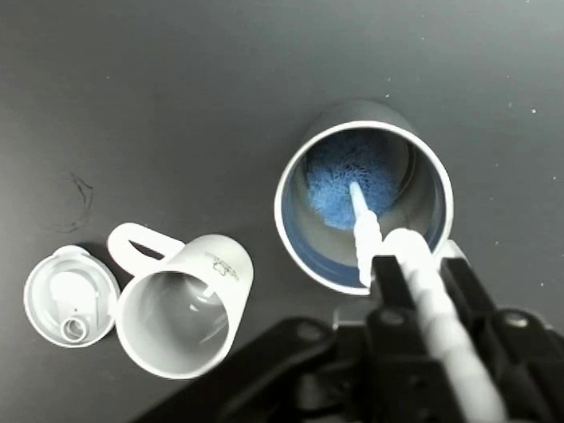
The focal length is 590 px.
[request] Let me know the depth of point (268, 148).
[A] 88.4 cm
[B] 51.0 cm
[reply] B
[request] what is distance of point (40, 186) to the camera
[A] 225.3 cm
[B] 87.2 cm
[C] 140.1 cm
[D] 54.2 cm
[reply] D
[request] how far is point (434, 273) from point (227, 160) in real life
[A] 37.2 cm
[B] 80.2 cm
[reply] A
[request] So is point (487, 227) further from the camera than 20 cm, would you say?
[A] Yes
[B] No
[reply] A
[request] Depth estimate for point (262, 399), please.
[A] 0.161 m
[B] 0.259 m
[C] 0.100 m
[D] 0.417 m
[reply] C
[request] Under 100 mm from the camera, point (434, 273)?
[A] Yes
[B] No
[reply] B
